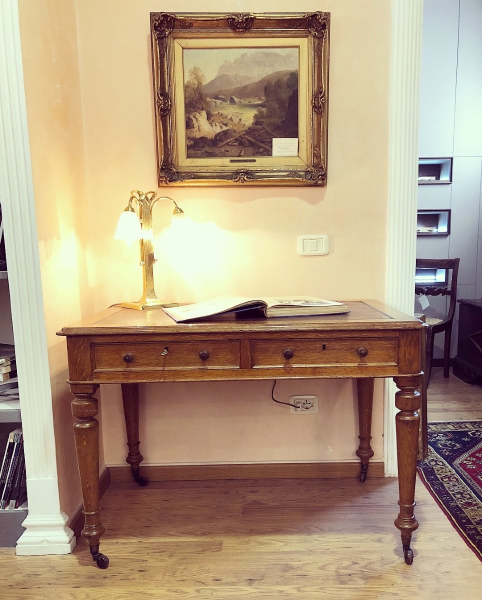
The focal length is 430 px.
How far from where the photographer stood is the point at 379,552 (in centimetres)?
150

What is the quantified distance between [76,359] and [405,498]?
46.6 inches

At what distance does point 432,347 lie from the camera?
3.53 metres

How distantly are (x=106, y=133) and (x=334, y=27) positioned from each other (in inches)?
41.8

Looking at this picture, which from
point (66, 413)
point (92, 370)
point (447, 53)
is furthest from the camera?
point (447, 53)

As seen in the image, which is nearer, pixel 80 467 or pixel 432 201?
pixel 80 467

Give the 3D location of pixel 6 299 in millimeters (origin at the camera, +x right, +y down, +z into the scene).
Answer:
(-973, -3, 1765)

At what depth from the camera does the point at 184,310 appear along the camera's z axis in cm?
156

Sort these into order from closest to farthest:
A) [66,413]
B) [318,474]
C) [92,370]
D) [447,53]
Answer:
[92,370] < [66,413] < [318,474] < [447,53]

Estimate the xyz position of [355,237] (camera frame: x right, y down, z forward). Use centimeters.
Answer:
(51, -28, 189)

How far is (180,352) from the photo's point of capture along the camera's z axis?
139cm

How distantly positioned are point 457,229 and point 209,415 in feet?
9.89

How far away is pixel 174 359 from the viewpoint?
139 cm

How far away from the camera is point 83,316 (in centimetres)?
183

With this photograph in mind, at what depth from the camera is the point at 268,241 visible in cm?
189

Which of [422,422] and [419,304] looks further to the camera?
[419,304]

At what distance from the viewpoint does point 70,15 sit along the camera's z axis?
1723 mm

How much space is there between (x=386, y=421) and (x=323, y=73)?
5.07ft

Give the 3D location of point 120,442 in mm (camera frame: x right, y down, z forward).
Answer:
(-567, 673, 2008)

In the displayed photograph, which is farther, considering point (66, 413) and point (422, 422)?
point (422, 422)

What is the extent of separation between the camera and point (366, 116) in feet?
6.01

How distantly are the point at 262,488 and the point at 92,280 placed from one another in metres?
1.21

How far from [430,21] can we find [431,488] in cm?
373
